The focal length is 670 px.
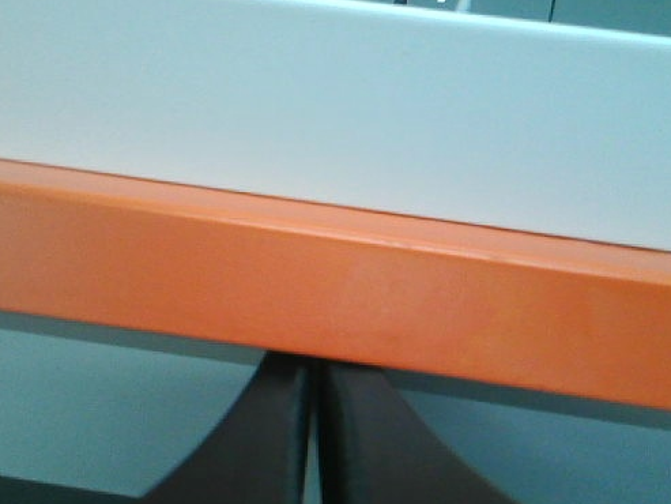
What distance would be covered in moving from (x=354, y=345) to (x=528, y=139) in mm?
54

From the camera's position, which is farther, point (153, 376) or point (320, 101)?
point (153, 376)

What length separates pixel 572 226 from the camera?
0.132 metres

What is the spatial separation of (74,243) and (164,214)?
0.054 feet

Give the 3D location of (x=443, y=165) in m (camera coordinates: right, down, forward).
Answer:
(0.021, -0.017, 0.131)

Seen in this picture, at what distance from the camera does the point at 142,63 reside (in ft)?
0.428

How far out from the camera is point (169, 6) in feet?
0.414

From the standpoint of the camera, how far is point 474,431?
0.150 meters

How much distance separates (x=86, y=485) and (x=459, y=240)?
109 mm

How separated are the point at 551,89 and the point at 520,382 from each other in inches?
2.20

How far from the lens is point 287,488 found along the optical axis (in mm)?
74

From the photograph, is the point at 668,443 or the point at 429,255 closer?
the point at 429,255

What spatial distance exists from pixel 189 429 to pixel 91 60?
0.083 m

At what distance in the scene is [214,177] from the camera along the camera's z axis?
0.135 metres

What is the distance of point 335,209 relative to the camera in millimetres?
132

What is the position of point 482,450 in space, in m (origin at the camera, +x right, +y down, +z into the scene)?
(0.032, 0.043, 0.151)

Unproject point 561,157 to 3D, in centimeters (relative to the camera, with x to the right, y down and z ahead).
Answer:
(4.4, -1.8, 13.1)

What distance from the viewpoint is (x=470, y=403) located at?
0.489ft

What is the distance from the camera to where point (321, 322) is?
4.36 inches

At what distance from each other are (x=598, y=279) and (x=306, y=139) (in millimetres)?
59

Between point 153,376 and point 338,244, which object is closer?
point 338,244
